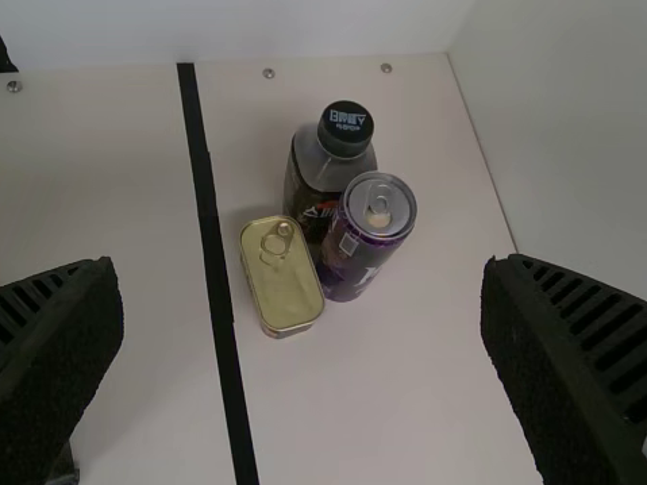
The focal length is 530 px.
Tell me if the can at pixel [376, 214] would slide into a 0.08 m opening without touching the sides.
Yes.

